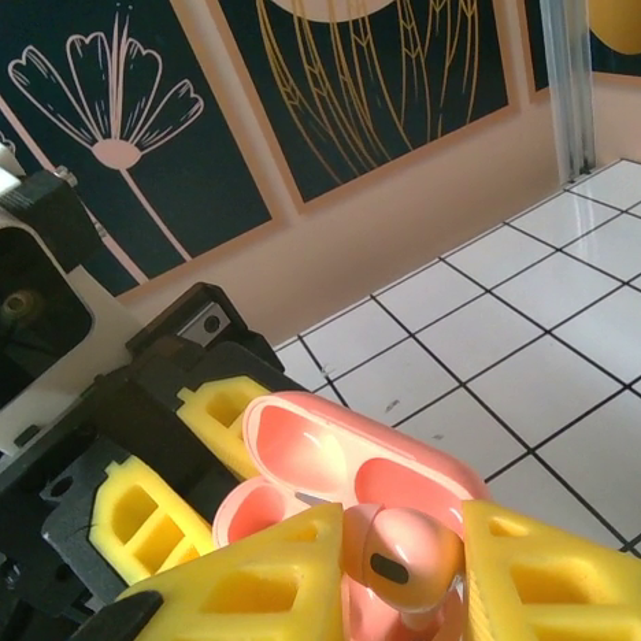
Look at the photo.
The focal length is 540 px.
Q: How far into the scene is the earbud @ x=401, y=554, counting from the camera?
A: 81 mm
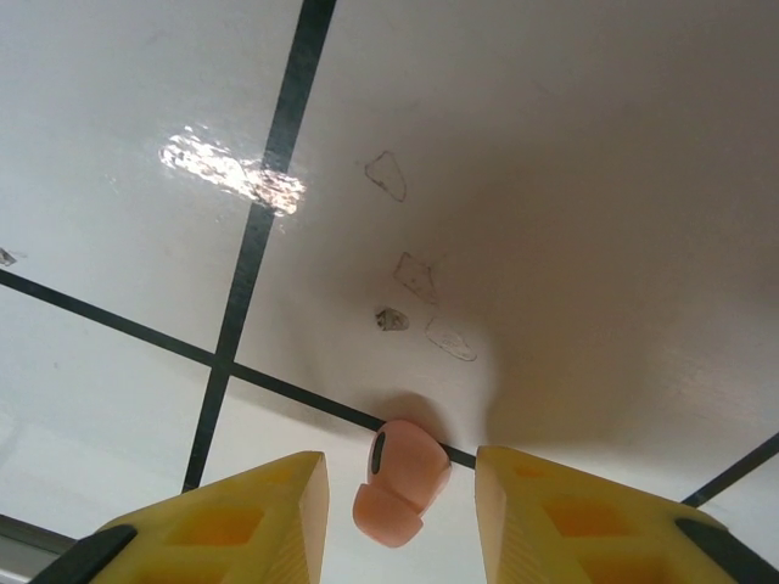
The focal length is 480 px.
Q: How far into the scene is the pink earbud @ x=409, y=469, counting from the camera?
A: 91 mm
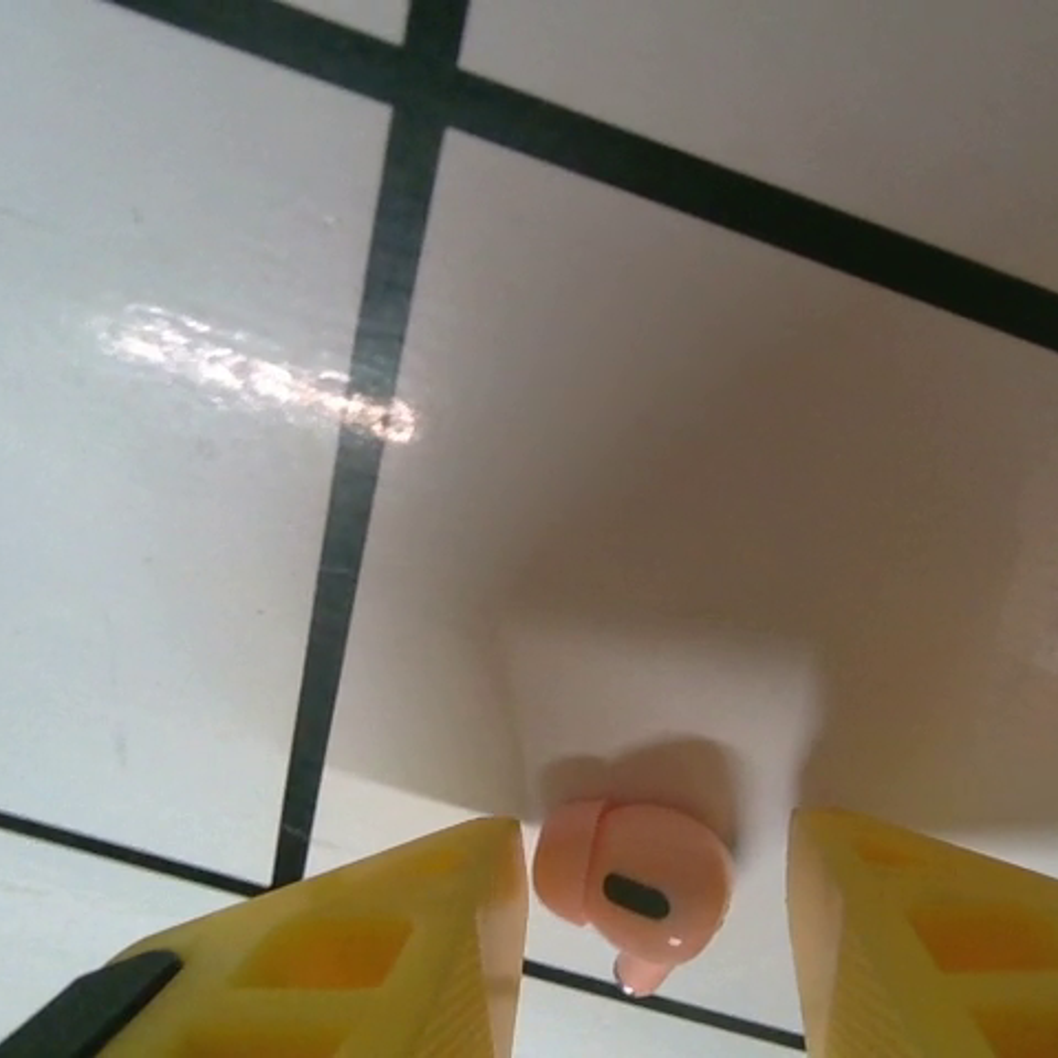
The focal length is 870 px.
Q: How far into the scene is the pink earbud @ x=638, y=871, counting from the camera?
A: 89 mm
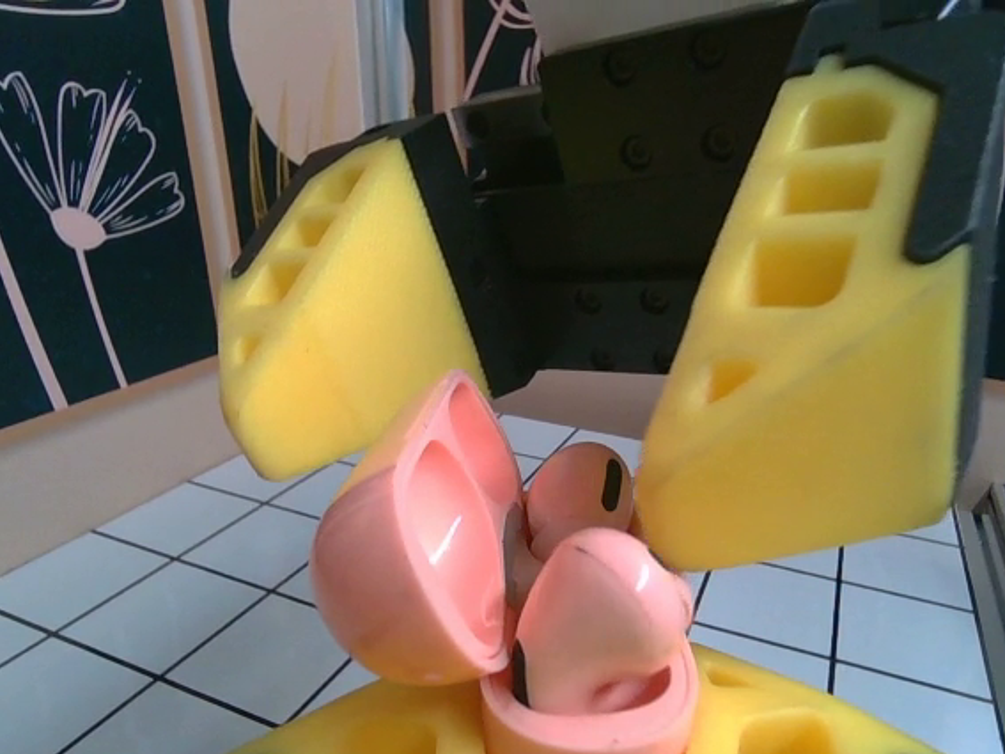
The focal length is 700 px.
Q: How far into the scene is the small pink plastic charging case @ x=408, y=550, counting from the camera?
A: 61 mm
